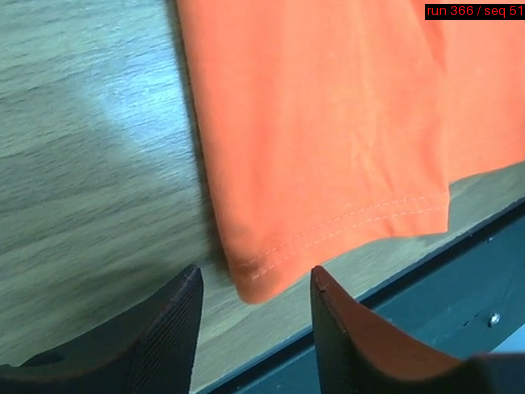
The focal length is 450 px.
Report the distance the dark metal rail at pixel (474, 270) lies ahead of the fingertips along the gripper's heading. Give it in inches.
3.1
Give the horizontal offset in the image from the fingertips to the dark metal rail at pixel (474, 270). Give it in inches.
right: 5.5
